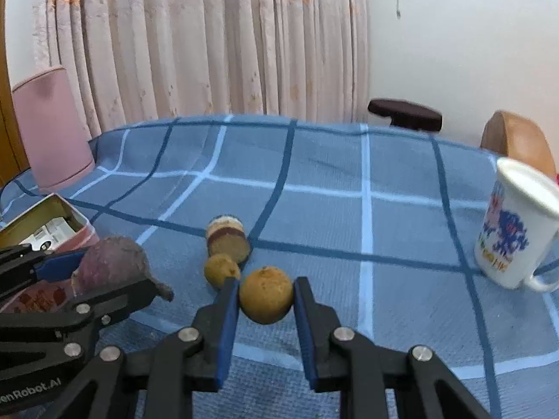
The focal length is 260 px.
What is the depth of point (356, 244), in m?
0.225
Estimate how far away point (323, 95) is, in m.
1.824
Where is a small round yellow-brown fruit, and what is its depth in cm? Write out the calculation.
Pixel: (265, 292)
Edge pixels: (246, 315), (286, 275)
Size in pixels = √((286 - 246)² + (315 - 275)²) = 57 px
Physical size ≈ 2.5 cm
Depth = focal length × physical size / size in pixels = 260 × 2.5 / 57 = 11.4 cm
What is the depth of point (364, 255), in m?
0.212
